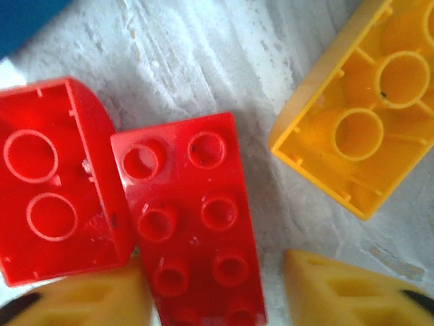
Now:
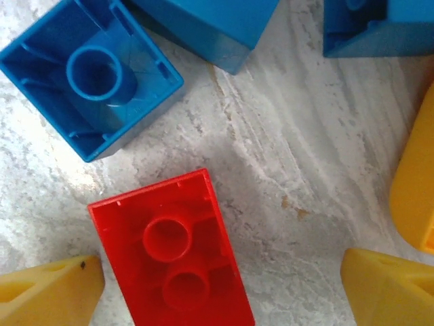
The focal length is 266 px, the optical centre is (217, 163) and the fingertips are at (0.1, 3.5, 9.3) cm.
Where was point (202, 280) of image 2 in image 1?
[73, 207]
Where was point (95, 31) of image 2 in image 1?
out of view
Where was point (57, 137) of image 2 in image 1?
out of view
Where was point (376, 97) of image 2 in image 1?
[308, 16]
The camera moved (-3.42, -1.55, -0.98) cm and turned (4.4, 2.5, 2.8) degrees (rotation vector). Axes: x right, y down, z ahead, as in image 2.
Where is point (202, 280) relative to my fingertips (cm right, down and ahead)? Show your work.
Same point in image 1: (73, 207)
Lens distortion: small
Without the rotation = (73, 207) rotated by (-4.4, -2.5, -2.8) degrees = (58, 237)
Shift in x = 58 - 202 = -144 px
Pixels from centre = 58 - 217 = -159 px
Depth = (focal length * move right - pixels from centre * move ahead) / shift = (266 * (-3.42) - (-159) * (-0.98)) / (-144) = (-909.72 - 155.82) / (-144) = -1065.54 / (-144) = 7.4 cm
Right of the camera = (x - centre x) * depth / focal length = (202 - 217) * 7.4 / 266 = -0.4 cm
Down from the camera = (y - centre y) * depth / focal length = (280 - 163) * 7.4 / 266 = 3.3 cm
From the fingertips = (right, down, depth) - fingertips = (-0.4, 3.3, 7.4) - (0.1, 3.5, 9.3) = (-0.5, -0.2, -1.9) cm
Would closing now pinch that exact spot? maybe
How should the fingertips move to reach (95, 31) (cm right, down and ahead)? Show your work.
Same point in image 1: out of view, so can't triangulate
Depth ~ 7.6 cm
Right of the camera = (x - centre x) * depth / focal length = (95 - 217) * 7.6 / 266 = -3.5 cm
Down from the camera = (y - centre y) * depth / focal length = (31 - 163) * 7.6 / 266 = -3.8 cm
From the fingertips = (right, down, depth) - fingertips = (-3.5, -3.8, 7.6) - (0.1, 3.5, 9.3) = (-3.6, -7.3, -1.7) cm
Would closing now pinch that exact spot? no
